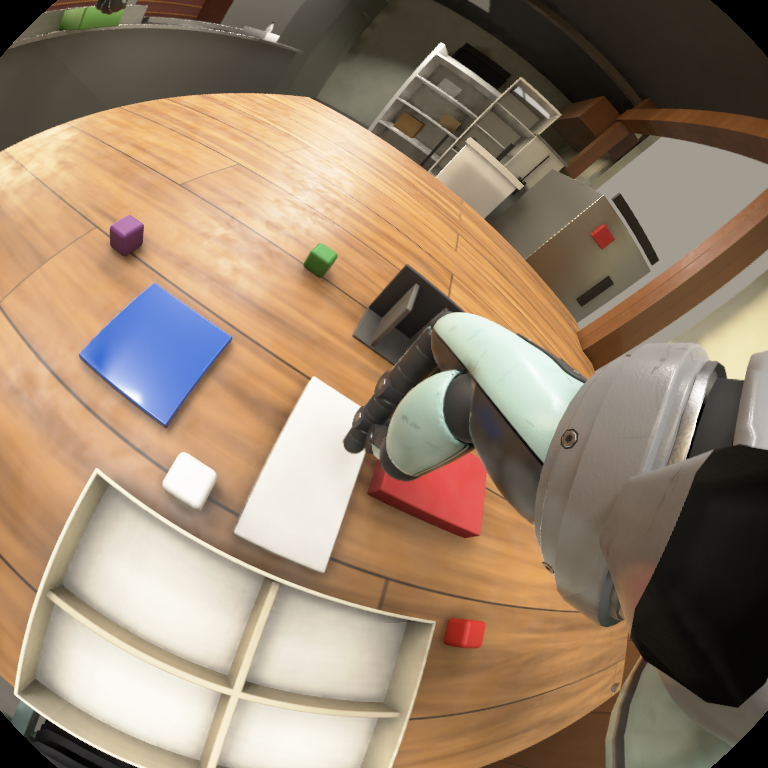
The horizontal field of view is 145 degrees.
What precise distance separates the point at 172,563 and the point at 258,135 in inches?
29.16

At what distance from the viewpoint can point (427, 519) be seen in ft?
0.88

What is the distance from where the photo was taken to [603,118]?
1679 millimetres

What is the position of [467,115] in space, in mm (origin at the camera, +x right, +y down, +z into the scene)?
(1271, -4086, 3223)

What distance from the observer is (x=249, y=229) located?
32.2 centimetres

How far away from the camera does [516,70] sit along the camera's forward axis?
282.4cm

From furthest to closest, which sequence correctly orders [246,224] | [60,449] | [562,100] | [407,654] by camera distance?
[562,100] → [246,224] → [407,654] → [60,449]

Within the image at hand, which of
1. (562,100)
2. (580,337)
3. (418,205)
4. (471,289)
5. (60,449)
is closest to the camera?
(60,449)

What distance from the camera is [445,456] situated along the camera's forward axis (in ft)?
0.32

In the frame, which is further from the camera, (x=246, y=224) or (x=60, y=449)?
(x=246, y=224)

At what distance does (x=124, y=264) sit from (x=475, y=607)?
505 millimetres

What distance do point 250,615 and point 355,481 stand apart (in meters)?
0.14

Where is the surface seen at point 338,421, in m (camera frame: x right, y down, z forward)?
(-0.039, 0.032, 0.258)

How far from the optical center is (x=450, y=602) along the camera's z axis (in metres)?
0.24

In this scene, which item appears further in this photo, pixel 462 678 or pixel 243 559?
pixel 462 678

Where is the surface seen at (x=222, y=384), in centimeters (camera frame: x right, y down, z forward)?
(-13.3, 0.0, 22.5)

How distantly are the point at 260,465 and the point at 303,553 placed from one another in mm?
74

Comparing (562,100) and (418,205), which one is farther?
(562,100)

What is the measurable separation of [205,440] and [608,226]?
178.9 cm

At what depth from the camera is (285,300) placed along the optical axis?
1.001 feet

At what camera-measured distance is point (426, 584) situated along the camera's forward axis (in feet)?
0.79

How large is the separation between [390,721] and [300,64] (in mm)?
5175

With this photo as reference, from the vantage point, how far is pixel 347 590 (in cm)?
20.2
